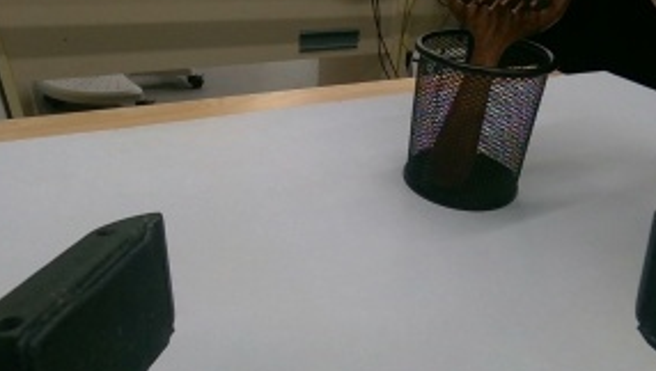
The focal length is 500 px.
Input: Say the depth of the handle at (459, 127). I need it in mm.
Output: 306
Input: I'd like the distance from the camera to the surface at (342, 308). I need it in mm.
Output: 244
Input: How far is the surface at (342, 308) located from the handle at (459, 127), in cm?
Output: 13.7
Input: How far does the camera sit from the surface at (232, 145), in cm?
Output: 39.2
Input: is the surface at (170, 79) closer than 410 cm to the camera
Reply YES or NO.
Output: YES.
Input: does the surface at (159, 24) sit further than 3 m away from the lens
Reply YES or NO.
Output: NO.
